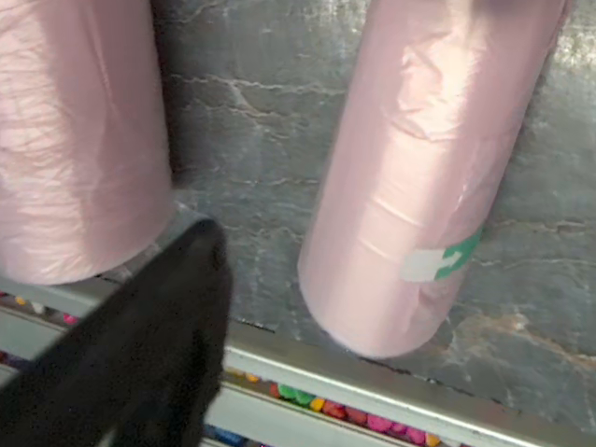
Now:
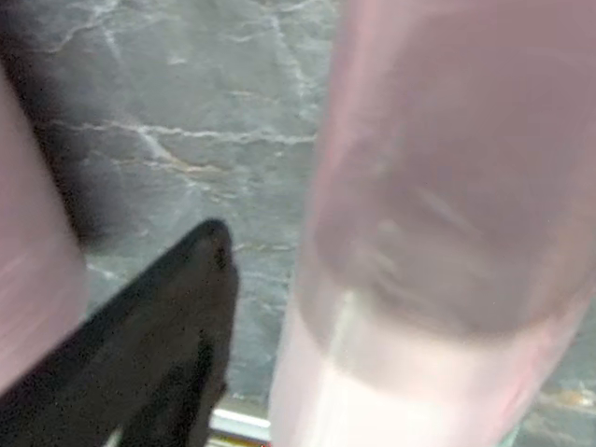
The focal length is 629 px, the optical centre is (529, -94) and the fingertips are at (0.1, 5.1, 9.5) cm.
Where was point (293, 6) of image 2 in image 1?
out of view
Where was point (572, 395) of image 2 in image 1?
[509, 318]
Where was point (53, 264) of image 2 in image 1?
[159, 170]
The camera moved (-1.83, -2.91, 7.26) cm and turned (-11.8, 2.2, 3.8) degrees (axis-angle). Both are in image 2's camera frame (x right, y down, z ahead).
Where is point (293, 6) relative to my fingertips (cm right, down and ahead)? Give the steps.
In image 1: out of view, so can't triangulate
Depth by eye ~ 12.2 cm
Right of the camera = (x - centre x) * depth / focal length = (293 - 529) * 12.2 / 629 = -4.6 cm
Down from the camera = (y - centre y) * depth / focal length = (6 - (-94)) * 12.2 / 629 = 1.9 cm
Offset = (right, down, depth) - fingertips = (-4.6, 1.9, 12.2) - (0.1, 5.1, 9.5) = (-4.7, -3.2, 2.7) cm
Between the fingers? no
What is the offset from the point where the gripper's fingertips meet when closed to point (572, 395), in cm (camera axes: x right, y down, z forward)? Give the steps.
In image 1: (509, 318)
Lens distortion: small
With the camera's turn undone = (509, 318) rotated by (11.8, -2.2, -3.8) degrees = (509, 154)
Parallax in y = 154 - 395 = -241 px
Pixels from centre = 154 - (-94) = 248 px
Depth = (focal length * move down - pixels from centre * move ahead) / parallax = (629 * (-2.91) - 248 * 7.26) / (-241) = (-1830.39 - 1800.48) / (-241) = -3630.87 / (-241) = 15.1 cm
Right of the camera ~ 1.0 cm
Down from the camera ~ 11.0 cm
Offset = (right, down, depth) - fingertips = (1.0, 11.0, 15.1) - (0.1, 5.1, 9.5) = (0.9, 5.9, 5.6) cm
Between the fingers? no
